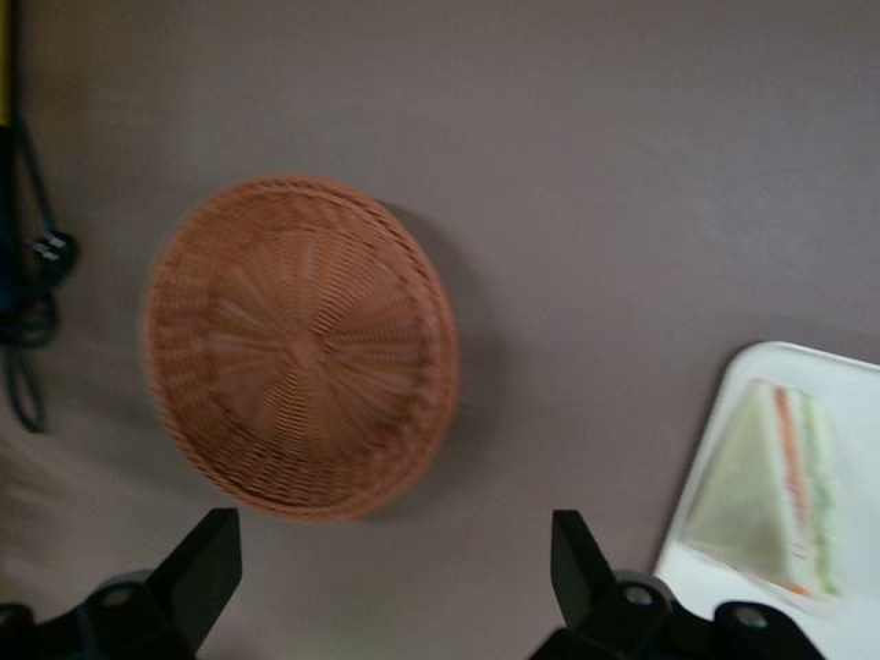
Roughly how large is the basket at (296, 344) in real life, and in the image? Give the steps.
Physical size ≈ 28.7 cm
Edges: (301, 176), (301, 519)
Size in pixels = 519 - 176 = 343 px
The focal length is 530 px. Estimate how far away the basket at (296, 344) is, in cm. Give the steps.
Distance from the camera = focal length × physical size / size in pixels = 530 × 28.7 / 343 = 44.3 cm
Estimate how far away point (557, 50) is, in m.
0.410
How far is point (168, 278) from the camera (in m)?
0.474
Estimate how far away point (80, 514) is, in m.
0.607
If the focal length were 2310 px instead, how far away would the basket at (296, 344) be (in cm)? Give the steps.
Distance from the camera = focal length × physical size / size in pixels = 2310 × 28.7 / 343 = 193.3 cm
